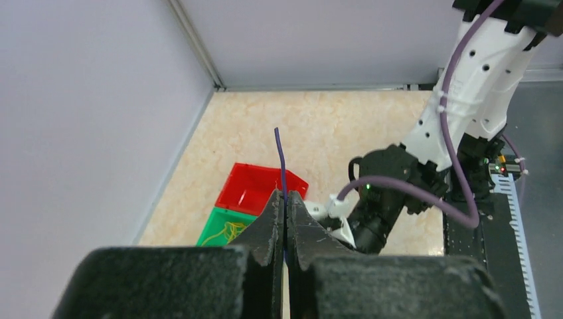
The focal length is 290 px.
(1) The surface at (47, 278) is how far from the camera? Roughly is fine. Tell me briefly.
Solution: It's roughly 57cm from the lens.
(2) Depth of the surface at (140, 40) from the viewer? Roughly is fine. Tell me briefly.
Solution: 74cm.
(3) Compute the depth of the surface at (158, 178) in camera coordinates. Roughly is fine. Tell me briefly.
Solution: 83cm or so.
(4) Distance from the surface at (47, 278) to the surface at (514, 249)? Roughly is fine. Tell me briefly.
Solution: Somewhere around 90cm.
